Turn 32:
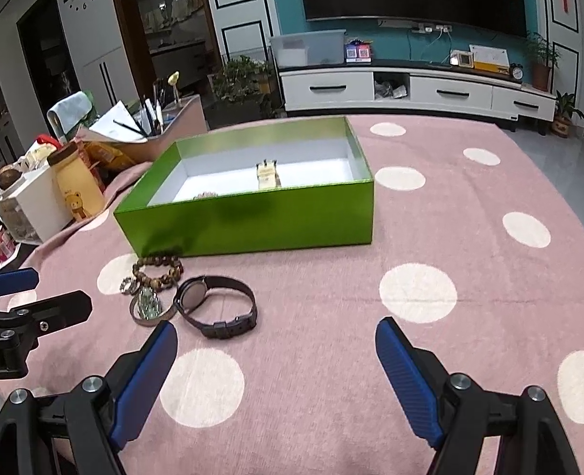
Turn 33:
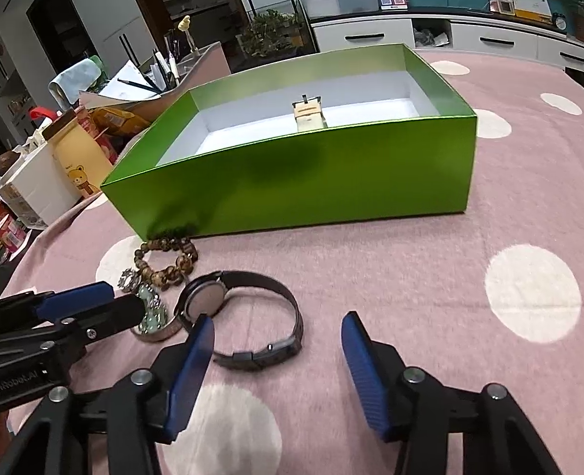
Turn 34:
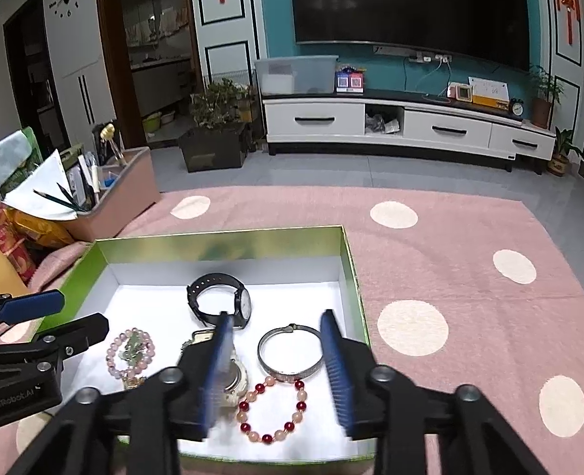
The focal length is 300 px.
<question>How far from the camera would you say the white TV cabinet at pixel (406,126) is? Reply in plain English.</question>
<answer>1576 millimeters or so.</answer>
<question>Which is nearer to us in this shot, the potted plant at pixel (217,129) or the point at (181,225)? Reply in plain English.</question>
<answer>The point at (181,225), it seems.</answer>
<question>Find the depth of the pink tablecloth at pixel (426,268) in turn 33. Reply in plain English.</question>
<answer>It's about 163 millimeters away.</answer>
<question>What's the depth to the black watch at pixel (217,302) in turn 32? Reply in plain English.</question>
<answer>Its depth is about 265 millimeters.</answer>
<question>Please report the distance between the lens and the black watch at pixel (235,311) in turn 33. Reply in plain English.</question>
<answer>Depth: 179 millimeters.</answer>
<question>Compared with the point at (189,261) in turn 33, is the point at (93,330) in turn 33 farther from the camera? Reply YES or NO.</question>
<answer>NO</answer>
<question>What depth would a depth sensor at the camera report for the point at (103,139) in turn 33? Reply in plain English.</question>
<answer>I'd estimate 426 millimeters.</answer>
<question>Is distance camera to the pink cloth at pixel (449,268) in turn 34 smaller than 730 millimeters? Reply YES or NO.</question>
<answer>YES</answer>
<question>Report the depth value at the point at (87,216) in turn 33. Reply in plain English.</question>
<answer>339 millimeters.</answer>
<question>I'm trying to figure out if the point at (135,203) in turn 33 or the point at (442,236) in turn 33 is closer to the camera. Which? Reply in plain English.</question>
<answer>The closer one is the point at (442,236) in turn 33.</answer>
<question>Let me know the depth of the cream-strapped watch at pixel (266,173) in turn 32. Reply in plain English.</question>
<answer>Its depth is about 322 millimeters.</answer>
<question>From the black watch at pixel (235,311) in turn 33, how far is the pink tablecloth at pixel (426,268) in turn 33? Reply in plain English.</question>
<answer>I'd say 121 millimeters.</answer>
